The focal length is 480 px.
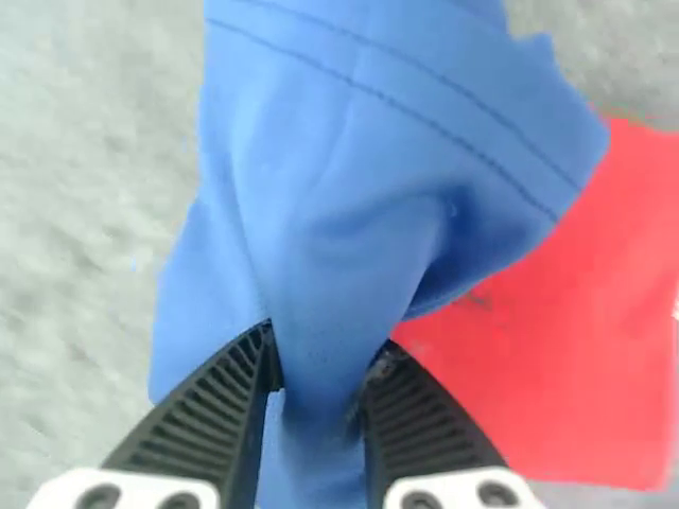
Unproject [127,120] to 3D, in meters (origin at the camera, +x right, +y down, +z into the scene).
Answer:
(-0.128, -0.078, 0.277)

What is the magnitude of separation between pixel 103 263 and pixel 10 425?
0.109 meters

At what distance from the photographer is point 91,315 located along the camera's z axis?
10.92 inches

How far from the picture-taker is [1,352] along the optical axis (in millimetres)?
275

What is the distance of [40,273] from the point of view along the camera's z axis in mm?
275

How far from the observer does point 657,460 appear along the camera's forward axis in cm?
20.4

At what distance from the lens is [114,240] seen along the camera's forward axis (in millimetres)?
278

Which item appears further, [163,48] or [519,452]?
[163,48]

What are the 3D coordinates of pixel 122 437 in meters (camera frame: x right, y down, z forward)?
(-0.133, 0.107, 0.281)

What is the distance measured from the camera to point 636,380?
20.8 centimetres

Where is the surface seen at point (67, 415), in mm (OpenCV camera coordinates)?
(-164, 93, 278)

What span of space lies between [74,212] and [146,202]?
41 millimetres

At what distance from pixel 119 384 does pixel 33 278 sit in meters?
0.078

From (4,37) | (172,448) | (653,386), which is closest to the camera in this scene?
(172,448)

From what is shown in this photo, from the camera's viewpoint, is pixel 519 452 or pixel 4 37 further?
pixel 4 37

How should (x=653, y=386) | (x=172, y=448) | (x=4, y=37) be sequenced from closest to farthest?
(x=172, y=448), (x=653, y=386), (x=4, y=37)

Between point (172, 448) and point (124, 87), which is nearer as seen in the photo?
point (172, 448)

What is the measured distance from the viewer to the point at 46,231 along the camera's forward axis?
275mm

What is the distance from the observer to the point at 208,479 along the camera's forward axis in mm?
79

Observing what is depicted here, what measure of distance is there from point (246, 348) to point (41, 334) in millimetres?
220

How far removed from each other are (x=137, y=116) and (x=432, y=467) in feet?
0.870

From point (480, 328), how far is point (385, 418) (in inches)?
5.38

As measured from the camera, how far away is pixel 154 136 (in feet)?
0.913
